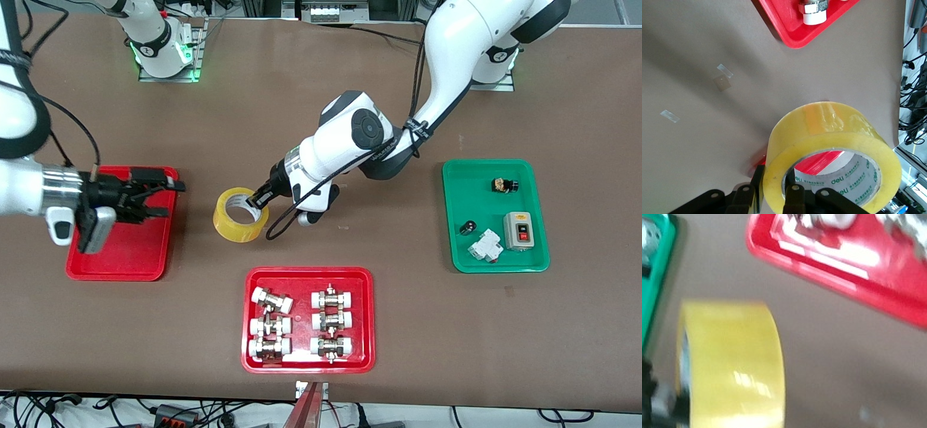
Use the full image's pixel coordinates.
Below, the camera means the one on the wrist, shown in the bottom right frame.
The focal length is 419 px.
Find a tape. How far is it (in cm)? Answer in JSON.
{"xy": [730, 388], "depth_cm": 27.2}
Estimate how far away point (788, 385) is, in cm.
55.3
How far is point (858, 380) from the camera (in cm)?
47.4
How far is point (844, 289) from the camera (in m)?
0.473
